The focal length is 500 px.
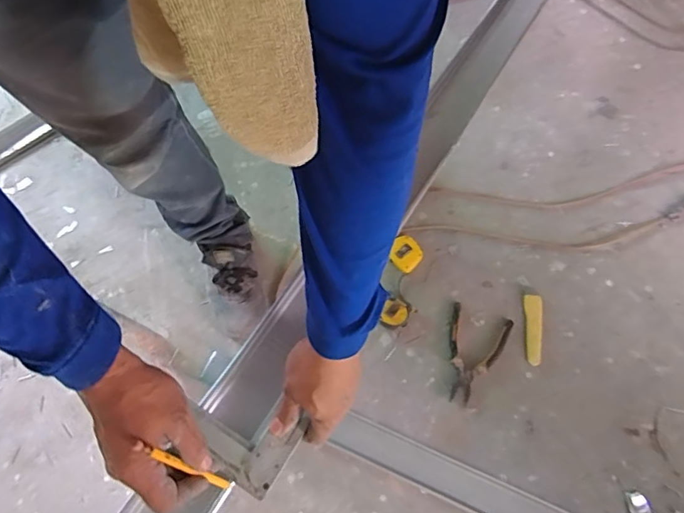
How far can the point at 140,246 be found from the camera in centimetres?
107.7

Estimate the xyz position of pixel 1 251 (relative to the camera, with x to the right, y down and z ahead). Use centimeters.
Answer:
(-22.6, -0.3, 32.5)

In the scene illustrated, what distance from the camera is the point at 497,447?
3.102 ft

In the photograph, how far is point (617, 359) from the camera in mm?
983

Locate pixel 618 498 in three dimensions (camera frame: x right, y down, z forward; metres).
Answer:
(0.490, 0.430, 0.915)

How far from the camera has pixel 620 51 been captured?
3.879 ft

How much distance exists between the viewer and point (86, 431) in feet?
3.224

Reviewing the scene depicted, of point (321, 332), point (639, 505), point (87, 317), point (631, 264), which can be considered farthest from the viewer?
point (631, 264)

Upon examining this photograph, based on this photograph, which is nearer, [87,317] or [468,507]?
[87,317]

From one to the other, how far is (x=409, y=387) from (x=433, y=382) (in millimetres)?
48

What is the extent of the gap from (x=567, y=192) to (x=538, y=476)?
577 mm

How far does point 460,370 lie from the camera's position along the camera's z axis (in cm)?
98.1

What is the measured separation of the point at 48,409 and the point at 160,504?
742 millimetres

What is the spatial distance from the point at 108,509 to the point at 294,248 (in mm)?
607

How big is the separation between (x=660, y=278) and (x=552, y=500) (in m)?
0.486

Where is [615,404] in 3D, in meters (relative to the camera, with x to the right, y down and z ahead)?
(0.512, 0.278, 0.964)

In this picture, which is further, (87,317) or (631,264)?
(631,264)

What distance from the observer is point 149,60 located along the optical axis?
0.277 metres

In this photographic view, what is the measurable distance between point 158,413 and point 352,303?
17.5 cm

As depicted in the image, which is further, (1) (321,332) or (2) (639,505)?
(2) (639,505)

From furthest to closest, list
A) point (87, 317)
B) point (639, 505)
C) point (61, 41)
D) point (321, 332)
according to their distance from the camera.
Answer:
point (639, 505) → point (61, 41) → point (321, 332) → point (87, 317)

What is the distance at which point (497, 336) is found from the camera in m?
1.005

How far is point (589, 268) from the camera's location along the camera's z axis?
1.036m
